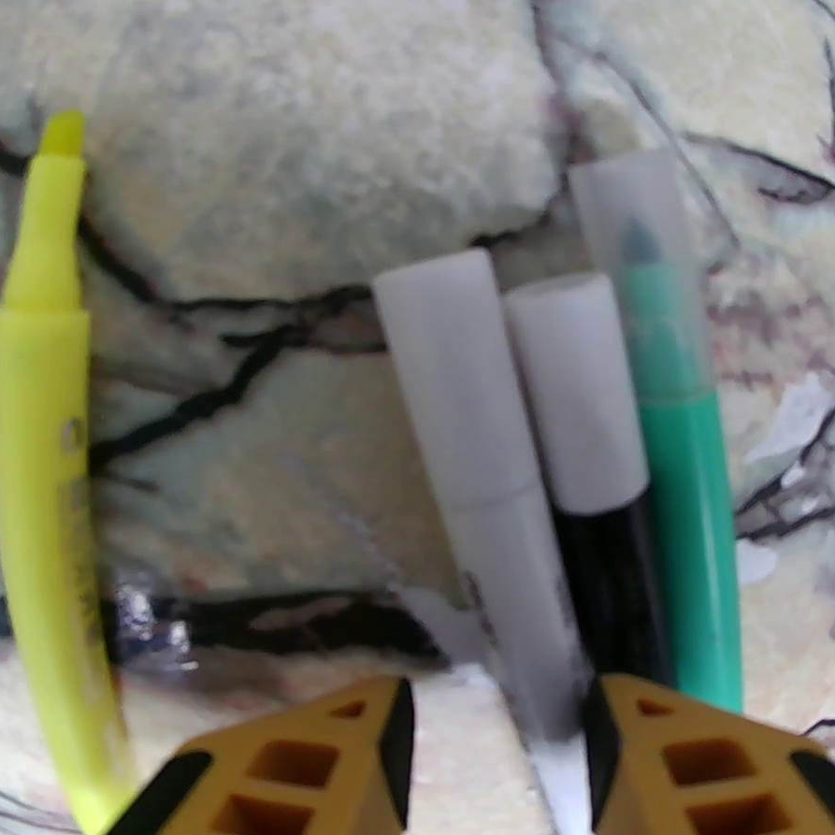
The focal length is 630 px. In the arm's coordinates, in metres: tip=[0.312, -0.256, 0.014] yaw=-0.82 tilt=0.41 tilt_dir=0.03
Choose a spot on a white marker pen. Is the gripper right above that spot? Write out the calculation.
White marker pen: at (441, 307)
Spot straight below the gripper: (460, 658)
Error right in the picture ≈ -0.006 m
Error up in the picture ≈ 0.058 m
Picture right, in the arm's axes = (cos(yaw), sin(yaw)) = (cos(-0.82), sin(-0.82)) = (0.682, -0.731)
Picture up, in the arm's axes = (-sin(yaw), cos(yaw)) = (0.731, 0.682)
Move = error right × picture right + error up × picture up = -0.006 × (0.682, -0.731) + 0.058 × (0.731, 0.682) = (0.038, 0.044) m
New position = tip + move = (0.312, -0.256) + (0.038, 0.044) = (0.350, -0.212) m
Distance to move = √(0.038² + 0.044²) = 0.058 m
Lined up (within 0.02 m)? 0.058 ≥ 0.02, so no
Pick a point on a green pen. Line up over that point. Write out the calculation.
Green pen: at (625, 196)
Spot straight below the gripper: (460, 658)
Error right in the picture ≈ 0.021 m
Error up in the picture ≈ 0.074 m
Picture right, in the arm's axes = (cos(yaw), sin(yaw)) = (cos(-0.82), sin(-0.82)) = (0.682, -0.731)
Picture up, in the arm's axes = (-sin(yaw), cos(yaw)) = (0.731, 0.682)
Move = error right × picture right + error up × picture up = 0.021 × (0.682, -0.731) + 0.074 × (0.731, 0.682) = (0.068, 0.035) m
New position = tip + move = (0.312, -0.256) + (0.068, 0.035) = (0.380, -0.221) m
Distance to move = √(0.068² + 0.035²) = 0.076 m
Lined up before the move (within 0.02 m)? 0.076 ≥ 0.02, so no
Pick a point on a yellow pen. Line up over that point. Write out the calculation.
Yellow pen: at (38, 337)
Spot straight below the gripper: (460, 658)
Error right in the picture ≈ -0.057 m
Error up in the picture ≈ 0.056 m
Picture right, in the arm's axes = (cos(yaw), sin(yaw)) = (cos(-0.82), sin(-0.82)) = (0.682, -0.731)
Picture up, in the arm's axes = (-sin(yaw), cos(yaw)) = (0.731, 0.682)
Move = error right × picture right + error up × picture up = -0.057 × (0.682, -0.731) + 0.056 × (0.731, 0.682) = (0.002, 0.080) m
New position = tip + move = (0.312, -0.256) + (0.002, 0.080) = (0.314, -0.176) m
Distance to move = √(0.002² + 0.080²) = 0.080 m
Lined up before the move (within 0.02 m)? 0.080 ≥ 0.02, so no
